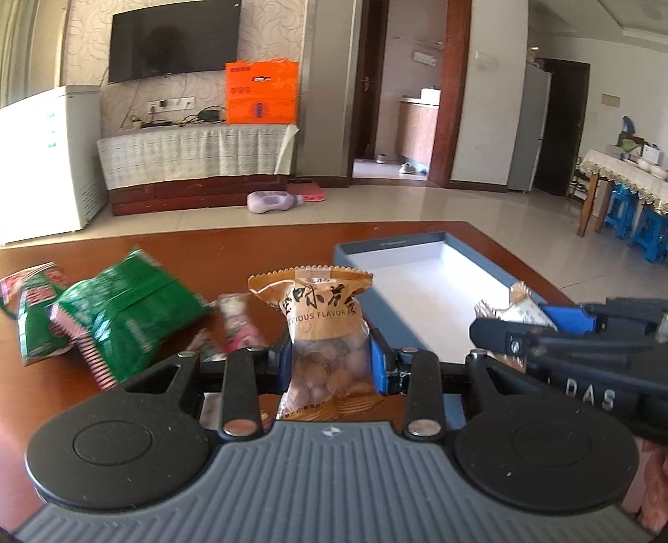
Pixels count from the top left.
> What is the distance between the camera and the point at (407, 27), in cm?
279.2 centimeters
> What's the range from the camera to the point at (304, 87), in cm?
189.2 centimeters
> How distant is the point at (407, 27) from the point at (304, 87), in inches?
81.4 inches
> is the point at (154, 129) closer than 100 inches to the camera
yes
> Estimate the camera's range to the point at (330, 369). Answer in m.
0.119 meters
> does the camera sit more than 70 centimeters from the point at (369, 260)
no
